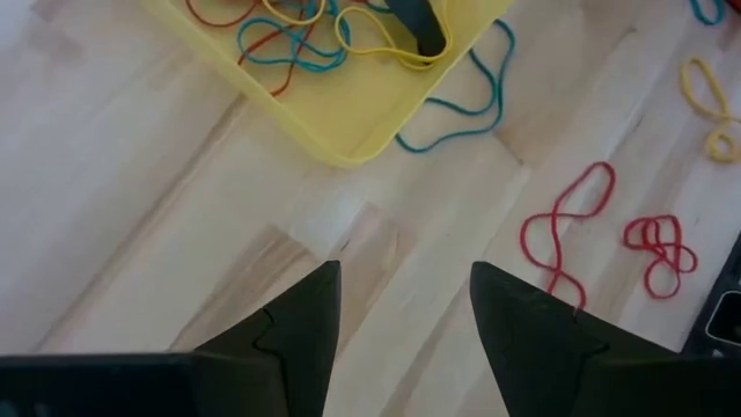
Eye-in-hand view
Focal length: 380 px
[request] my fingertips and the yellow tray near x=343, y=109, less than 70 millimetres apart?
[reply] No.
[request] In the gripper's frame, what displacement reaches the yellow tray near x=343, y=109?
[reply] Left 30 millimetres, up 35 millimetres, forward 155 millimetres.
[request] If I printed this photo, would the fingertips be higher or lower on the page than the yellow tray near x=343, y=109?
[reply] Lower.
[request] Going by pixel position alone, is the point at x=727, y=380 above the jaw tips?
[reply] No.
